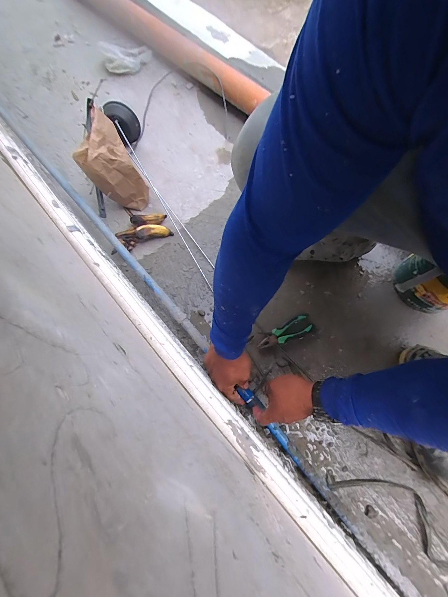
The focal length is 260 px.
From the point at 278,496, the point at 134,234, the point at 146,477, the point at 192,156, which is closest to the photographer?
the point at 146,477

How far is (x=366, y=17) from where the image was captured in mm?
135

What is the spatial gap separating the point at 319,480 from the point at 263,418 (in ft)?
0.612

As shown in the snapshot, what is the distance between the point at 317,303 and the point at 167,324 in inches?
15.61

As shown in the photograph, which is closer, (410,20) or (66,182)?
(410,20)

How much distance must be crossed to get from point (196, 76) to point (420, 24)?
3.339 ft

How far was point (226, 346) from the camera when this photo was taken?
46.0 cm

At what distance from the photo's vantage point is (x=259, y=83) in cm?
91.4

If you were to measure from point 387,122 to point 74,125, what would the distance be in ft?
3.000

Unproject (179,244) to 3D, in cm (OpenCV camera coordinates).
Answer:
(-12.5, -15.2, 73.1)

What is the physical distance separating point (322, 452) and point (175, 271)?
0.561 m

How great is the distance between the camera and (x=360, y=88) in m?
0.158

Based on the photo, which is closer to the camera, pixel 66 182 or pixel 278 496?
pixel 278 496

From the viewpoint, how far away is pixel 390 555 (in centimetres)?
51.2

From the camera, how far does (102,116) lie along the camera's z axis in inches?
21.51

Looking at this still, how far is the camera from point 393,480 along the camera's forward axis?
55.6 centimetres

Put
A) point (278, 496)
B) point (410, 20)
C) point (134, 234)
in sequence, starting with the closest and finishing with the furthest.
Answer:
point (410, 20) < point (278, 496) < point (134, 234)

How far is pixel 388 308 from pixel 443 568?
0.527 meters

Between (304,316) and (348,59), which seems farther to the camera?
(304,316)

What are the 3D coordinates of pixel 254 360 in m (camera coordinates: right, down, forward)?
(0.075, 0.154, 0.640)

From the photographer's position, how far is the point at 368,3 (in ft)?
0.432

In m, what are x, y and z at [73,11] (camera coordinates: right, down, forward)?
(-0.440, -0.837, 0.757)

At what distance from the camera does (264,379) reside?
23.86 inches
